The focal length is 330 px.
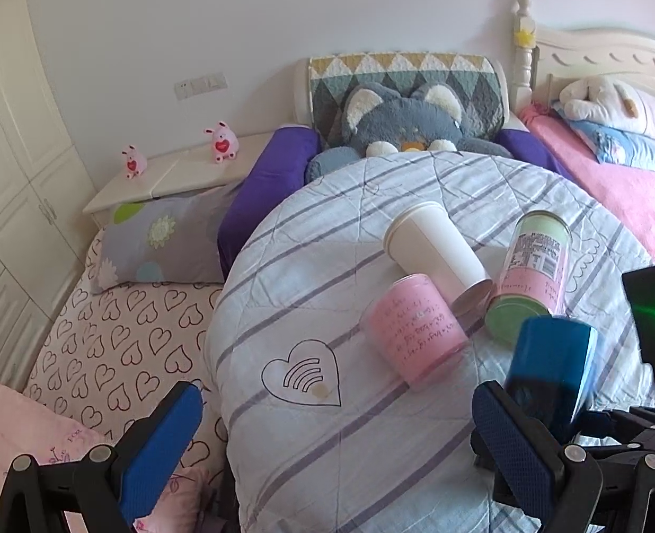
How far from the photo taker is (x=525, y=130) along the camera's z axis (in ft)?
2.967

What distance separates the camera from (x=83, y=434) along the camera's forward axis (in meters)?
0.481

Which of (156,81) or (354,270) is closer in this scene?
(354,270)

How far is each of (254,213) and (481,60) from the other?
0.973m

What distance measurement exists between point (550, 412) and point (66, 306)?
1.518 metres

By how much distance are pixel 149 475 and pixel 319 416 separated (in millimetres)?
180

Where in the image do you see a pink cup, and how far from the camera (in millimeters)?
(414,335), 215 millimeters

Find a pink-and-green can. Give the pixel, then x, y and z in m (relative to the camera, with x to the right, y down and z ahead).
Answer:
(530,274), at (0.160, 0.004, 0.222)

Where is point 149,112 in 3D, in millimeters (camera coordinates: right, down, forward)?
(-860, -760, 1290)

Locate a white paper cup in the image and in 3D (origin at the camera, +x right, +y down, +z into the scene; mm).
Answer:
(435, 253), at (91, -12, 267)

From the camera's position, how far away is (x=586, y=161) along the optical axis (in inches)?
29.21

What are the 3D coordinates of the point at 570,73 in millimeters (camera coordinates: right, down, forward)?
(959, -803, 863)

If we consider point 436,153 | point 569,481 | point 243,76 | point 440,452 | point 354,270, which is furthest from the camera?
point 243,76

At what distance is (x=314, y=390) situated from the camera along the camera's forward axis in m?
0.246

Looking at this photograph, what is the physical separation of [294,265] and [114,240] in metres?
1.047

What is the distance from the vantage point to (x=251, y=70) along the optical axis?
114.7 centimetres

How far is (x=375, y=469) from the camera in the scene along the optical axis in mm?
195

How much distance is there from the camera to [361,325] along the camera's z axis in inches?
9.99

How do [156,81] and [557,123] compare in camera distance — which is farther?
[156,81]

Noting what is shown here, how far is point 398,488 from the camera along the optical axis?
182 millimetres
